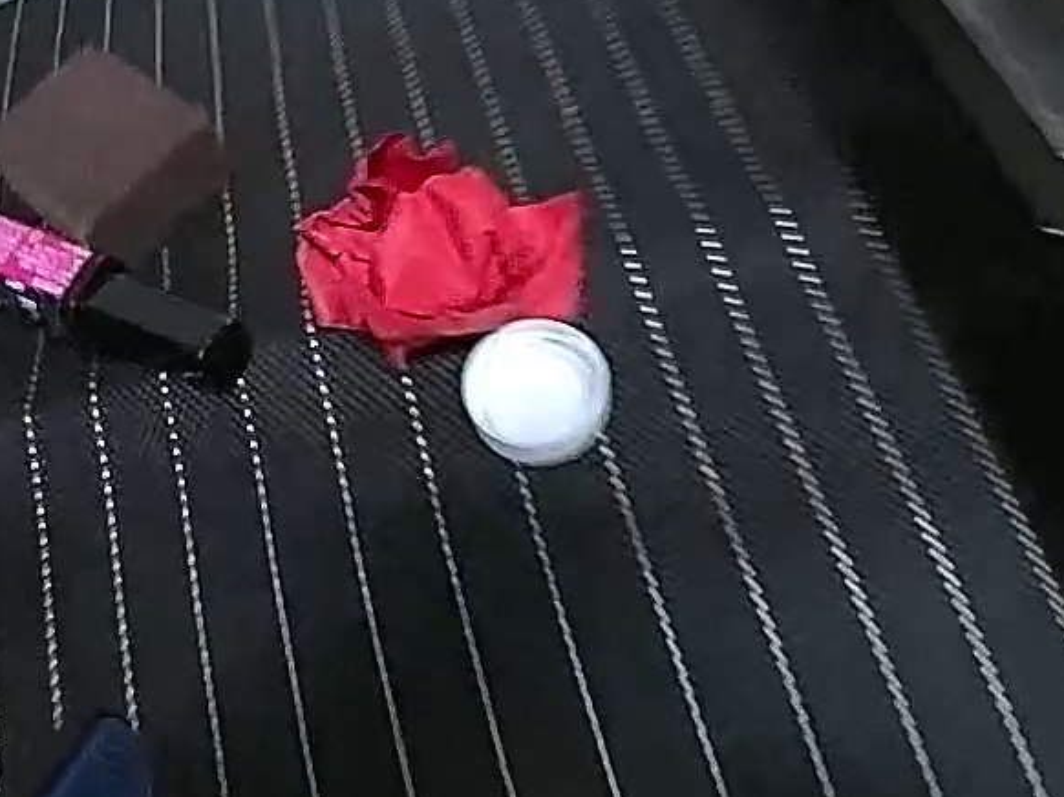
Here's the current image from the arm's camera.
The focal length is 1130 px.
Query: Suppose a bug flipped the camera feed horizontally. Would the cup then show up to the left or right of the sponge?
A. right
B. left
Result: B. left
Query: If a detector's box slid from the sponge onto the cup by mistake, did it slide right or left?
A. left
B. right
Result: B. right
